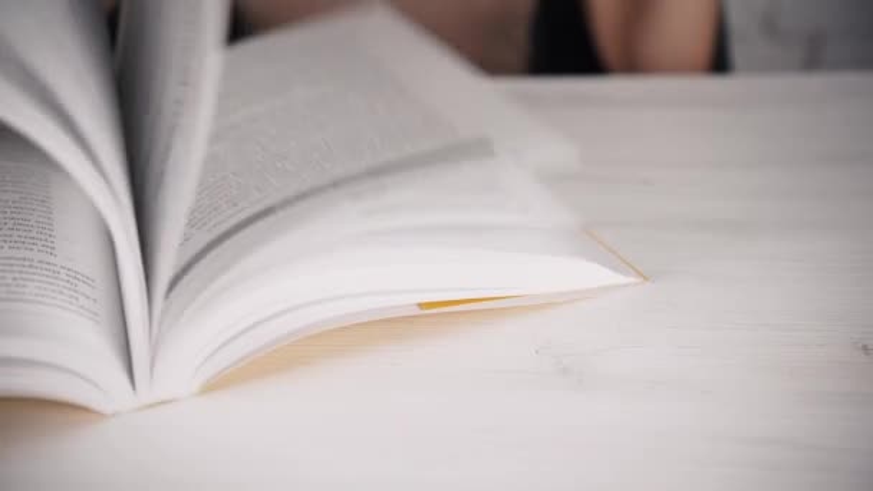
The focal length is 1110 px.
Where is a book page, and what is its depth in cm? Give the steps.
Position in the image: (356, 195)
Opposite edges: (184, 247), (550, 139)
Size in pixels = √((550 - 184)² + (247 - 139)²) = 382 px
True size ≈ 12.5 cm
Depth = focal length × true size / size in pixels = 1110 × 12.5 / 382 = 36.3 cm
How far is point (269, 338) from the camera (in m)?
0.33
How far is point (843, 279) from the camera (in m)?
0.36
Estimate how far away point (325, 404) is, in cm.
32.3
